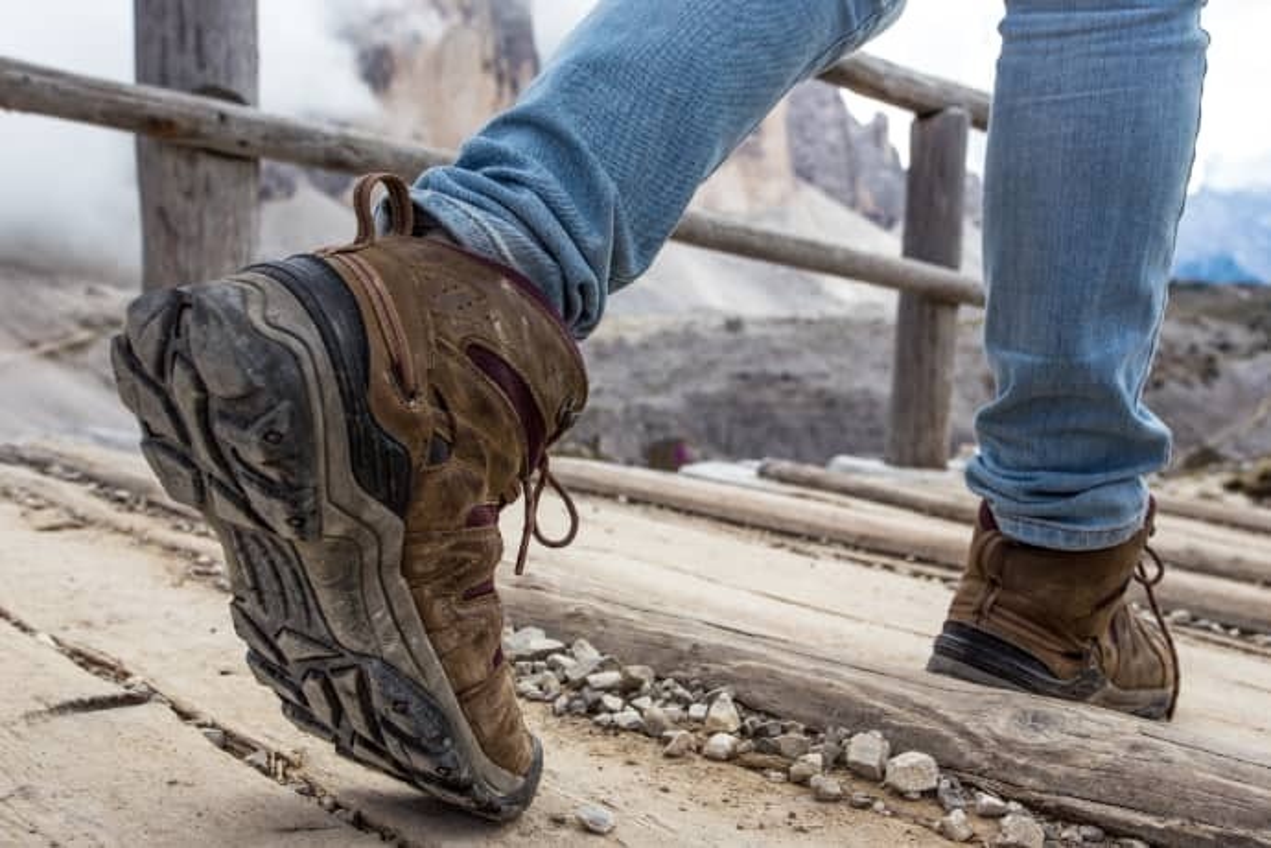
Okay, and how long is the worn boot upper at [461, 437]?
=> About 28.4 centimeters, I think.
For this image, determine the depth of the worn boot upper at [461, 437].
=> It's roughly 84.8 centimeters from the lens.
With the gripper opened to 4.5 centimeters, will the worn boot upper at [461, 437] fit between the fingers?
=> No
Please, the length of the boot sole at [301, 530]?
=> Roughly 27.7 centimeters at its longest.
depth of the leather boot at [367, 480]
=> 80.8 centimeters.
